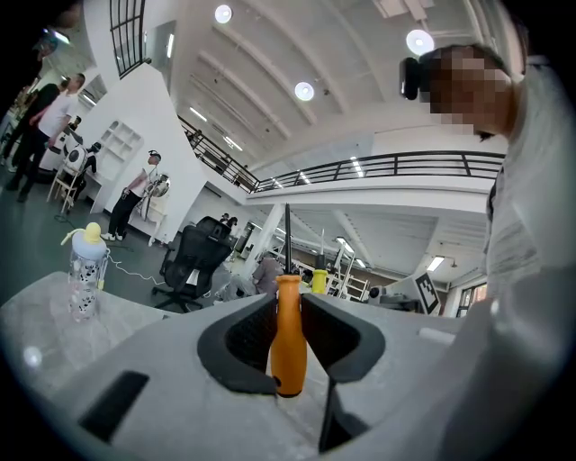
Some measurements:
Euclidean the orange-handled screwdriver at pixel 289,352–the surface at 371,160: 11.5 feet
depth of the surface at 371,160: 8.5 feet
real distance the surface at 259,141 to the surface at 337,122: 12.6 feet
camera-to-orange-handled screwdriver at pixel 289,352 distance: 0.3 feet
